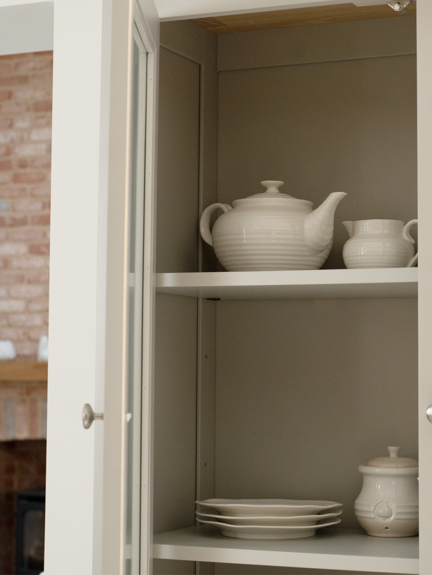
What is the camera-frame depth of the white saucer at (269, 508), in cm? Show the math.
Edge pixels: (197, 507), (340, 507)
Real size parallel to the image plane: about 23.9 cm
Size in the image = 340 - 197 = 143 px
Focal length: about 800 px
Distance = focal length * real size / size in the image = 800 * 23.9 / 143 = 133.7 cm
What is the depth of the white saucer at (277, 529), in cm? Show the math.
Edge pixels: (197, 520), (339, 523)
Real size parallel to the image plane: about 23.4 cm
Size in the image = sqrt((339 - 197)^2 + (523 - 520)^2) = 142 px
Distance = focal length * real size / size in the image = 800 * 23.4 / 142 = 131.8 cm
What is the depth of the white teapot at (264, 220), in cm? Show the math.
Edge pixels: (199, 225), (333, 225)
Real size parallel to the image plane: about 22.9 cm
Size in the image = 333 - 199 = 134 px
Distance = focal length * real size / size in the image = 800 * 22.9 / 134 = 136.7 cm
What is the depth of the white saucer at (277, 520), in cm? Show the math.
Edge pixels: (196, 517), (339, 515)
Real size parallel to the image plane: about 23.3 cm
Size in the image = sqrt((339 - 196)^2 + (517 - 515)^2) = 143 px
Distance = focal length * real size / size in the image = 800 * 23.3 / 143 = 130.3 cm
